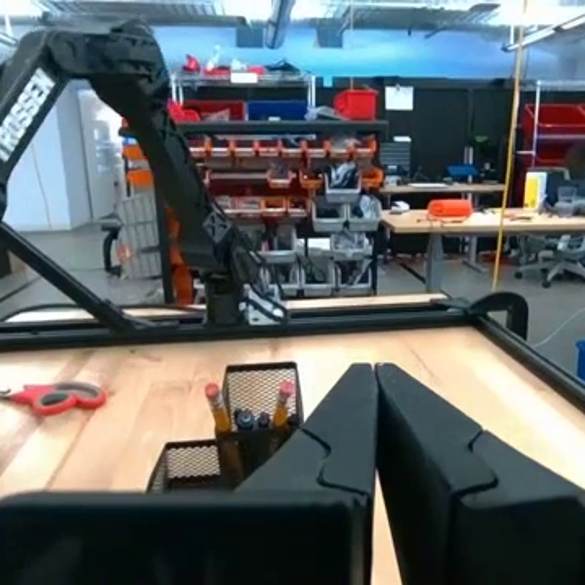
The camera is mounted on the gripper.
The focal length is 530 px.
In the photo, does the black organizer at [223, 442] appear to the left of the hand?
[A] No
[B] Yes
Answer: B
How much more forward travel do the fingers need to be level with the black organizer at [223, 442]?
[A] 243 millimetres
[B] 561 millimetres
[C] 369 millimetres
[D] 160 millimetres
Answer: D
